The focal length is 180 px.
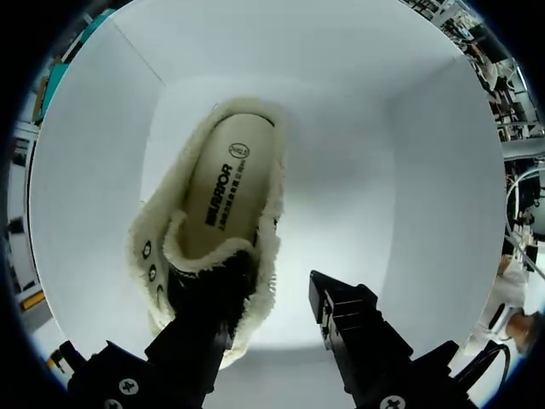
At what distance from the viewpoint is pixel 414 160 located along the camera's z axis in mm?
148

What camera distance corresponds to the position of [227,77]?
15.5 cm

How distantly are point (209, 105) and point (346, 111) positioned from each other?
15.0 cm

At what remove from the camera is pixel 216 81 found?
15.3cm

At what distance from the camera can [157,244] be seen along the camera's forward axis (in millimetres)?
85

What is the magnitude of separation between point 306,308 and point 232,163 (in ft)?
0.540

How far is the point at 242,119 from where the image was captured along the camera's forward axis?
4.93 inches

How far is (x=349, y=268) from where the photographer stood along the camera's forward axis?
7.12 inches

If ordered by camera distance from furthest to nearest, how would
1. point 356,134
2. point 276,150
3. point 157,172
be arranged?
point 356,134 → point 157,172 → point 276,150

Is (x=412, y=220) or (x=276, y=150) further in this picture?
(x=412, y=220)

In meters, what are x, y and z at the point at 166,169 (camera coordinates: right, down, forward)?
(-0.113, -0.041, 0.153)

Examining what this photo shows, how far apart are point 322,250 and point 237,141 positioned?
129 millimetres

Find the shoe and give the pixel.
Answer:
(222,222)

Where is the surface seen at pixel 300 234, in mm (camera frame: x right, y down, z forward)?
(21, 24, 172)

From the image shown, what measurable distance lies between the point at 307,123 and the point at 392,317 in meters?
0.242

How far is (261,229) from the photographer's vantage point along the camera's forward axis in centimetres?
8.7

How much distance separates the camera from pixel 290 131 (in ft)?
0.545

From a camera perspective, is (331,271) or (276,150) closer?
(276,150)
